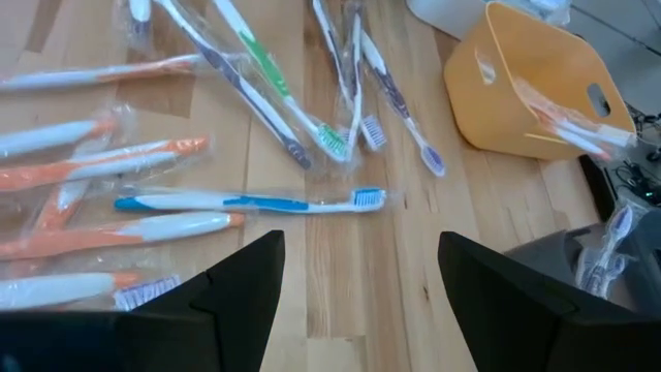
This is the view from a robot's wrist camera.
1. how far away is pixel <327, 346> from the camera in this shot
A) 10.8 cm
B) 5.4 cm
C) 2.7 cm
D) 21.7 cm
D
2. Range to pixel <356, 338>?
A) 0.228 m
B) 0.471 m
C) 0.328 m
A
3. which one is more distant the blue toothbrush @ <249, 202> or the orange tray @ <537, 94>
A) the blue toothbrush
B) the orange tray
B
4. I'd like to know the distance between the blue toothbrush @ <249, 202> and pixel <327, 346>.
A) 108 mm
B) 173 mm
A
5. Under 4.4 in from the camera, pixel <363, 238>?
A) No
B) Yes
A
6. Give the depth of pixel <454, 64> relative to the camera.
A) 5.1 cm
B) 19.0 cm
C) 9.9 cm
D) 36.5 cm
D
